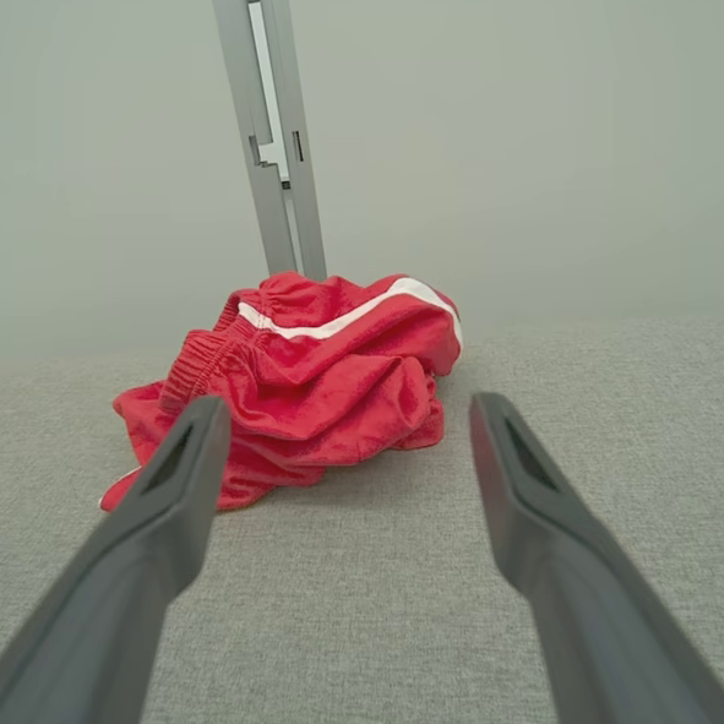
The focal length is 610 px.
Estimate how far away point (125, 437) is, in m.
0.40
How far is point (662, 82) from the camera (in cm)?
63.3
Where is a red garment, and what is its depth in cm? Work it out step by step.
Pixel: (324, 355)
Edge pixels: (129, 433), (459, 325)
Size in the image = √((459 - 129)² + (433 - 325)²) = 347 px
Physical size ≈ 19.5 cm
Distance = focal length × physical size / size in the image = 610 × 19.5 / 347 = 34.3 cm
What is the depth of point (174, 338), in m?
0.87
